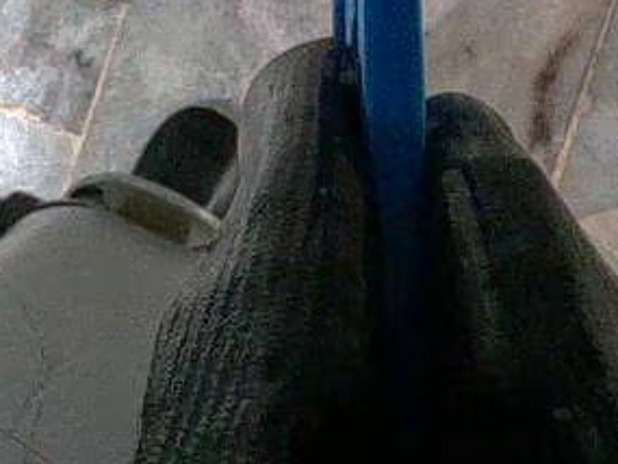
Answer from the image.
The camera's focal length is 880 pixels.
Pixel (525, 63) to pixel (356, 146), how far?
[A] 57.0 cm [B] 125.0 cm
[A]
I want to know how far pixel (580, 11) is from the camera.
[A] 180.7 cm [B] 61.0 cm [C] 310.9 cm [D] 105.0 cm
[B]
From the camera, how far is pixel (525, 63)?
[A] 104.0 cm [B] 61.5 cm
[B]
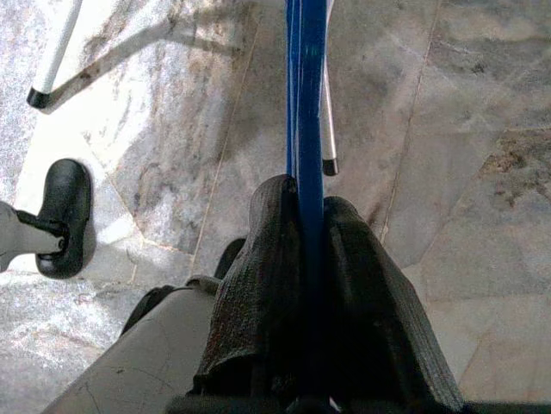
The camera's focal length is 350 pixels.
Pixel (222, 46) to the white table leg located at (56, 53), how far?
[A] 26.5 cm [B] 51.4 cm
[A]
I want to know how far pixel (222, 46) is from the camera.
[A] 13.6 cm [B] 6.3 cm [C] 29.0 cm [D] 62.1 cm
[D]
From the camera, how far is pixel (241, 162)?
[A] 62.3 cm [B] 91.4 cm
[A]
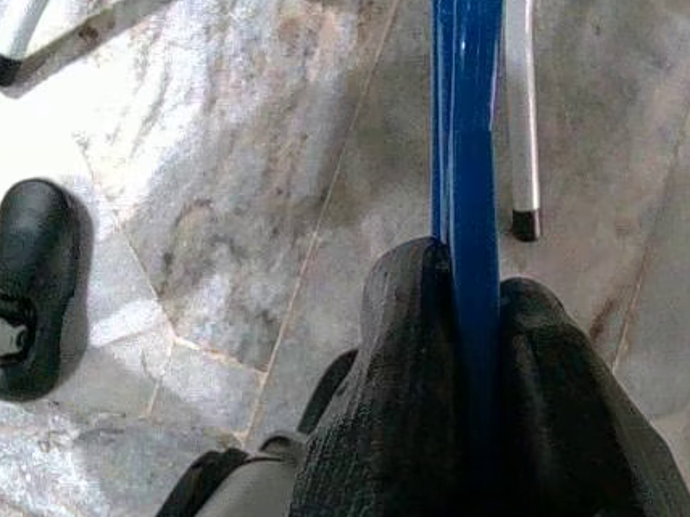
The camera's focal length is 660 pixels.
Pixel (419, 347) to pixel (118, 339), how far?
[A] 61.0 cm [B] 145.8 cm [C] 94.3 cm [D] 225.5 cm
[A]
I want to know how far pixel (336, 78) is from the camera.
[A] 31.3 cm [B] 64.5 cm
[B]
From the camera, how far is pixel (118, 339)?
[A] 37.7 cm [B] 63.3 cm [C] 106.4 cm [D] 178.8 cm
[B]
